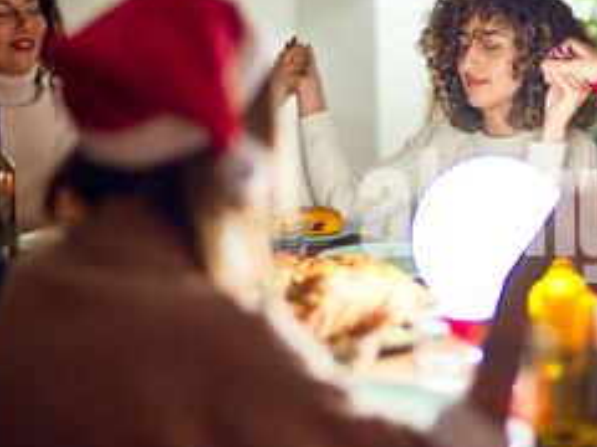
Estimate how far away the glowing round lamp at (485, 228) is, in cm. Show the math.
Edges: (527, 161), (438, 312)
Real size ≈ 24.0 cm
Size in the image = sqrt((527 - 438)^2 + (312 - 161)^2) = 175 px
Focal length ≈ 1340 px
Depth = focal length * real size / size in the image = 1340 * 24.0 / 175 = 183.8 cm
